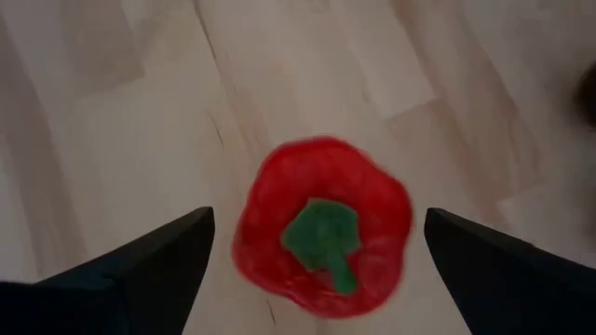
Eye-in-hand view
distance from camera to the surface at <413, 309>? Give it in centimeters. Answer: 17.7 centimeters
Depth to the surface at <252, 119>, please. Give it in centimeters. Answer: 19.6 centimeters
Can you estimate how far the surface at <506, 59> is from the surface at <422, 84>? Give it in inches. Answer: 2.6 inches
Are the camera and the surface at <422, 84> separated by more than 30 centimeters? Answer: nope
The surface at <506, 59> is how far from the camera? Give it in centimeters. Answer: 21.0 centimeters
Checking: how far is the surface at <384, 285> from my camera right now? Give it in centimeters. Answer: 11.3 centimeters
